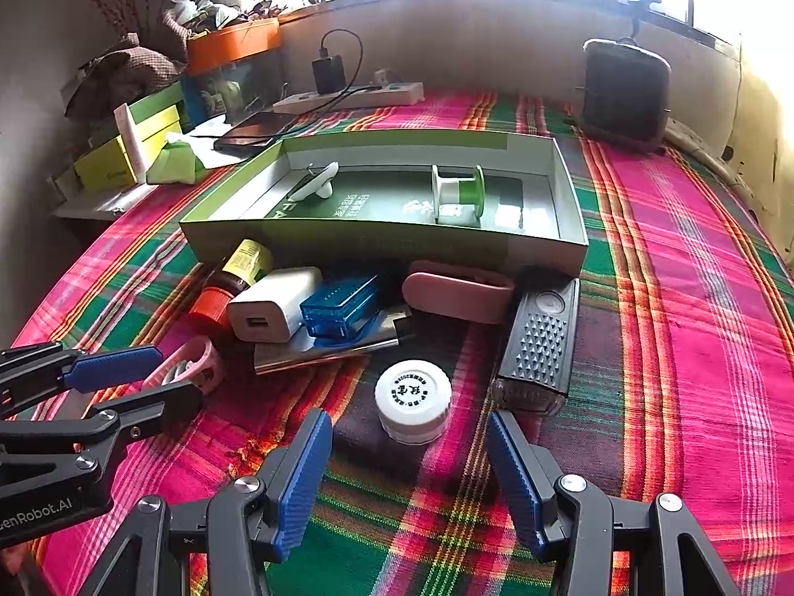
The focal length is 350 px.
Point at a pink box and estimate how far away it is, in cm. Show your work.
Position in the image: (458, 292)
Edge pixels: (405, 280), (509, 302)
Size in pixels = sqrt((509 - 405)^2 + (302 - 280)^2) = 106 px
Real size ≈ 4.5 cm
Distance from the camera = focal length * real size / size in pixels = 350 * 4.5 / 106 = 14.9 cm
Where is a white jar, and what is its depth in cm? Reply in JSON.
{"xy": [413, 401], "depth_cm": 11.4}
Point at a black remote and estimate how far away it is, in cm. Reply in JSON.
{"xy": [538, 340], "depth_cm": 12.3}
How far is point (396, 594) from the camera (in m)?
0.087
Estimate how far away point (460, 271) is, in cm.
15.6
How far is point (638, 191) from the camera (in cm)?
23.7
